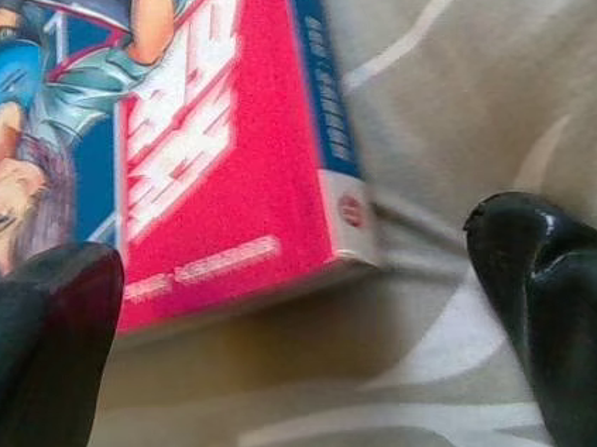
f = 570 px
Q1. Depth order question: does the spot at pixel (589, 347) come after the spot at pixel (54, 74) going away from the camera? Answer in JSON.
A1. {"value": false}

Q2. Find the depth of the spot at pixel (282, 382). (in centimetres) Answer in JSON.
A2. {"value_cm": 11.4}

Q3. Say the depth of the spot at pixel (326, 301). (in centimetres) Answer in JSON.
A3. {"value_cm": 11.0}

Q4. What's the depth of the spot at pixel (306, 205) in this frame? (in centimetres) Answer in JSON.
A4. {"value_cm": 10.2}

